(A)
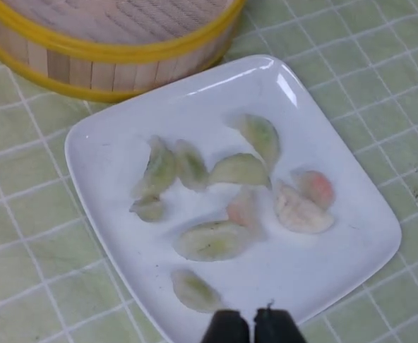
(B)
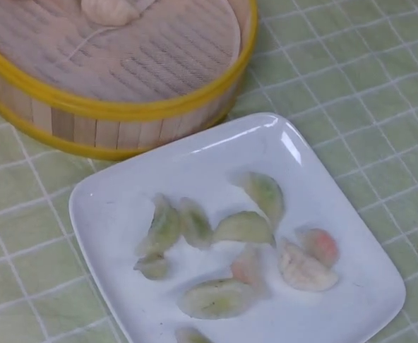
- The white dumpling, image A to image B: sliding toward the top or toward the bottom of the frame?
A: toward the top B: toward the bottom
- B: toward the bottom
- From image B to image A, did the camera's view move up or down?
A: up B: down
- B: down
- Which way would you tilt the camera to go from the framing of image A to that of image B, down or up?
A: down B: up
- B: up
